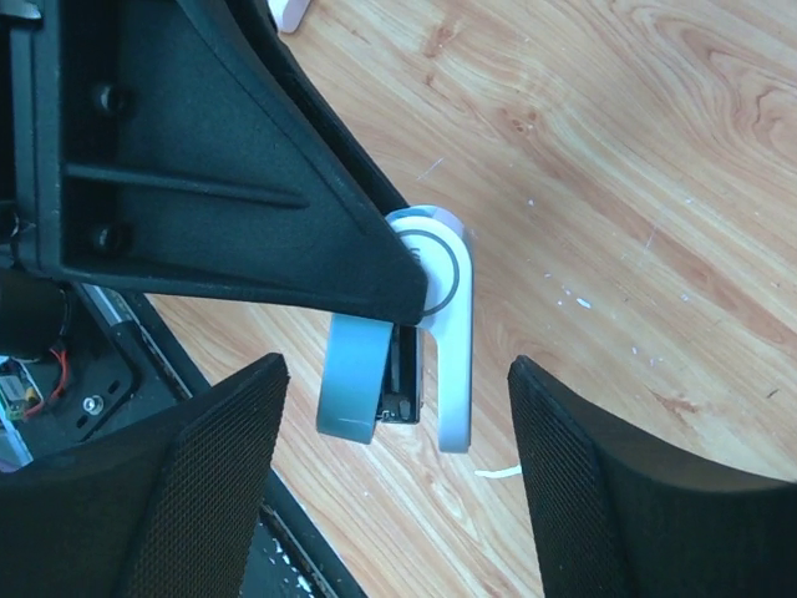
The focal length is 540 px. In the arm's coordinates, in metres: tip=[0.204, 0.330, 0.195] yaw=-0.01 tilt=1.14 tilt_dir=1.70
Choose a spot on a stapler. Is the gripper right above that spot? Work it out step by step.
Stapler: pixel (359, 375)
Where the gripper would land: (395, 366)
Gap right in the picture ~ -0.005 m
Gap up in the picture ~ -0.004 m
Picture right, in the arm's axes = (cos(yaw), sin(yaw)) = (cos(-0.01), sin(-0.01)) = (1.000, -0.010)
Picture up, in the arm's axes = (-sin(yaw), cos(yaw)) = (0.010, 1.000)
Move = gap right * picture right + gap up * picture up = -0.005 * (1.000, -0.010) + (-0.004) * (0.010, 1.000) = (-0.005, -0.004) m
New position = tip + move = (0.204, 0.330) + (-0.005, -0.004) = (0.199, 0.326) m
Distance to move = sqrt((-0.005)**2 + (-0.004)**2) = 0.006 m
Lined up (within 0.02 m)? 0.006 < 0.02, so yes
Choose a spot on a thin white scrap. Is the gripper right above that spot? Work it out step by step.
Thin white scrap: pixel (501, 474)
Where the gripper would land: (395, 366)
Gap right in the picture ~ 0.001 m
Gap up in the picture ~ -0.041 m
Picture right, in the arm's axes = (cos(yaw), sin(yaw)) = (cos(-0.01), sin(-0.01)) = (1.000, -0.010)
Picture up, in the arm's axes = (-sin(yaw), cos(yaw)) = (0.010, 1.000)
Move = gap right * picture right + gap up * picture up = 0.001 * (1.000, -0.010) + (-0.041) * (0.010, 1.000) = (0.001, -0.041) m
New position = tip + move = (0.204, 0.330) + (0.001, -0.041) = (0.205, 0.289) m
Distance to move = sqrt(0.001**2 + (-0.041)**2) = 0.041 m
Lined up (within 0.02 m)? 0.041 >= 0.02, so no
